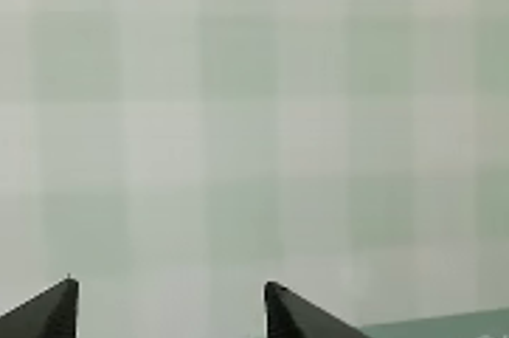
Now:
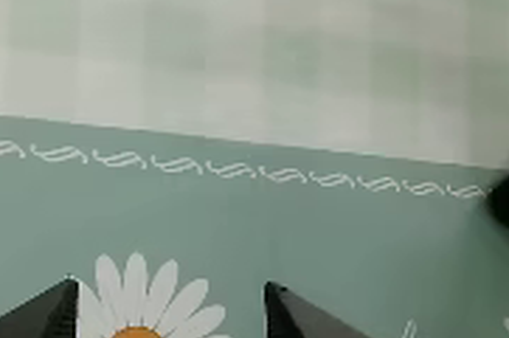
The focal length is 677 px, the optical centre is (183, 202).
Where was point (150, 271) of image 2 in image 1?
out of view
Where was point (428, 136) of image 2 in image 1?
[429, 287]
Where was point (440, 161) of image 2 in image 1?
[443, 316]
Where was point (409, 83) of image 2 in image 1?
[403, 224]
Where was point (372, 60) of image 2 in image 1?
[355, 205]
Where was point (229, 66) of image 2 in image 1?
[166, 255]
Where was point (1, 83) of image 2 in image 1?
out of view
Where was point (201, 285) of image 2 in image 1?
out of view
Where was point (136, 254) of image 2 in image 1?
out of view
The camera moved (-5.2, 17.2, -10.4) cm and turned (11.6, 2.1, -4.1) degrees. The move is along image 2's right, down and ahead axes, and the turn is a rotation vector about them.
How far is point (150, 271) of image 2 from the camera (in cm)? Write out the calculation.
Match in image 1: out of view, so can't triangulate
Depth by eye ≈ 38.5 cm
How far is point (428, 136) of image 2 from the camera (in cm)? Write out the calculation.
Match in image 1: (429, 287)
Lens distortion: small
Without the rotation = (429, 287) rotated by (-11.6, -2.1, 4.1) degrees = (401, 447)
Disparity in y = 447 − 136 = 311 px
Pixels from centre = 447 − 202 = 245 px
Depth = (focal length × move down − pixels from centre × move ahead) / disparity = (677 × 17.2 − 245 × (-10.4)) / 311 = (11644.4 − (-2548)) / 311 = 14192.4 / 311 = 45.6 cm
